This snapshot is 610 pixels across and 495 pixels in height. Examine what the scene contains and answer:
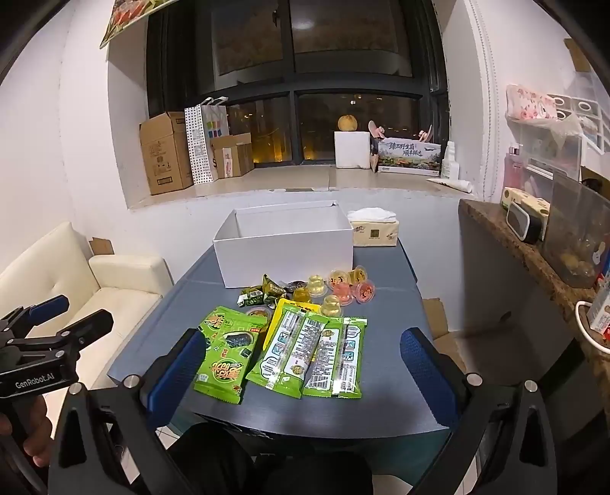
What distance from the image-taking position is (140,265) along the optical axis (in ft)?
2.927

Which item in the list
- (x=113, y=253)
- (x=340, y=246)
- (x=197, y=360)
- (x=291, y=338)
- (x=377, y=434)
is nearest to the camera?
(x=197, y=360)

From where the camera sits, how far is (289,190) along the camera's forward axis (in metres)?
0.737

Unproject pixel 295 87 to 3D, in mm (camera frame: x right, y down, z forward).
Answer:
(-27, -900, 955)

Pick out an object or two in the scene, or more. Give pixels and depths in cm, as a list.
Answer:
- tissue pack (376,229): 59.4 cm
- blue-grey table (393,305): 42.7 cm
- open white box (286,248): 45.9 cm

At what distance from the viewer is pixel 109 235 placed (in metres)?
0.950

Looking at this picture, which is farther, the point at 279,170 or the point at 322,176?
the point at 279,170

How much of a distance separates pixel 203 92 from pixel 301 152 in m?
0.753

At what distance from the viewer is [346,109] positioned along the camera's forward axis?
3.344 feet

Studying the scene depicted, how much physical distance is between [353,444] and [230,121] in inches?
57.09

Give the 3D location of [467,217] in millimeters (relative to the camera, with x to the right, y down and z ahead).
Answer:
(602, -163, 678)

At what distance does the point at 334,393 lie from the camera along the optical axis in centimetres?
27.3

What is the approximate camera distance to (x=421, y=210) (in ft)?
2.302

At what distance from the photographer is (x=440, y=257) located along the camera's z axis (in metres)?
0.778

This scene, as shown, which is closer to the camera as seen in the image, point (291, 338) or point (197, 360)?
point (197, 360)

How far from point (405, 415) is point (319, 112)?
1.284m

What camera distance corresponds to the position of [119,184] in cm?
78.5

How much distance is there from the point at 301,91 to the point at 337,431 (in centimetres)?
132.7
